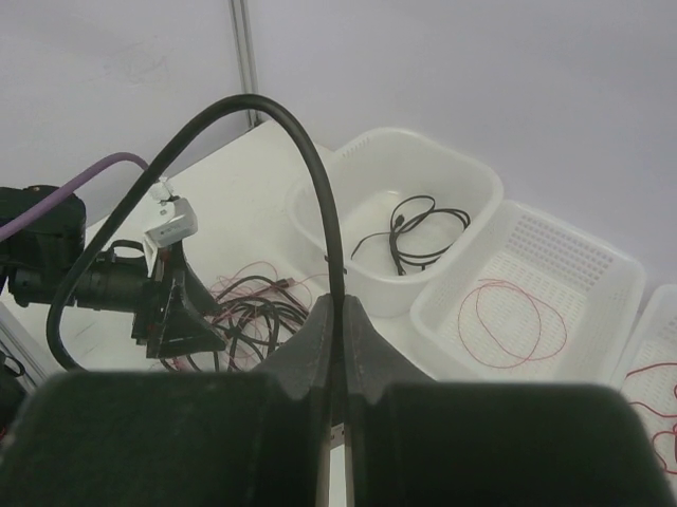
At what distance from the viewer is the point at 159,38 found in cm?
79.8

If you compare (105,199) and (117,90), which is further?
(105,199)

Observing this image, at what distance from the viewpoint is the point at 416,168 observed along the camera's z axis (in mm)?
840

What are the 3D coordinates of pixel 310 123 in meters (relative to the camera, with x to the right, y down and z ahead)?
(-0.070, -0.326, 0.987)

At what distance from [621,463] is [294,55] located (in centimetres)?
97.9

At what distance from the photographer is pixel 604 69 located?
1.811ft

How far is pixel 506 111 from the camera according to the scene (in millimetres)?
671

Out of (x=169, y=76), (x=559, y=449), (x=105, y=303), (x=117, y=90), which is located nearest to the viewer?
(x=559, y=449)

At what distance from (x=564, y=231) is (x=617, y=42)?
0.303 metres

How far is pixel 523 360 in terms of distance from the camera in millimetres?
661

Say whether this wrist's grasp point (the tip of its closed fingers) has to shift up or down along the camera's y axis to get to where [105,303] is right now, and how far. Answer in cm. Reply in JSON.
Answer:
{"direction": "down", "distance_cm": 2.7}

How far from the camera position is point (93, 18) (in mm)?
695

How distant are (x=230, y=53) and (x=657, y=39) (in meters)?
0.807

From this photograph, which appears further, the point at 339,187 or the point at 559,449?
the point at 339,187

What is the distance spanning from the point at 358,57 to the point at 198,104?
0.395 meters

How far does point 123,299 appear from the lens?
1.329 feet

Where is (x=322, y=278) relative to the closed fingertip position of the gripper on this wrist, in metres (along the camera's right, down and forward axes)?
(-0.030, 0.017, 0.582)

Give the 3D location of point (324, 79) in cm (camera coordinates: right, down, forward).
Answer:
(-3.3, -38.2, 87.5)

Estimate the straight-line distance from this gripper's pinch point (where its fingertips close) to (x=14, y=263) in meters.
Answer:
0.352

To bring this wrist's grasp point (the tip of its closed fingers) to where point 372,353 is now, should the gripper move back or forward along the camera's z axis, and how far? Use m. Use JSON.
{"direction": "back", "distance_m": 0.059}

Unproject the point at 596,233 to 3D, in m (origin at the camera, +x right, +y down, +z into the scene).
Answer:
(0.438, -0.043, 0.699)

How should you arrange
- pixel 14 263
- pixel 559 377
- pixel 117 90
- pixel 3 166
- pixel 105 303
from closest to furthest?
pixel 14 263 → pixel 105 303 → pixel 559 377 → pixel 3 166 → pixel 117 90

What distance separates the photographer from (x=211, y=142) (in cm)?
103.2

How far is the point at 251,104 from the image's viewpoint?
0.155m

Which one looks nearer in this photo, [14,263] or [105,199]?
[14,263]

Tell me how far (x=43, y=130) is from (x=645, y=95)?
94.4 centimetres

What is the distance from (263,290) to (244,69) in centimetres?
58.1
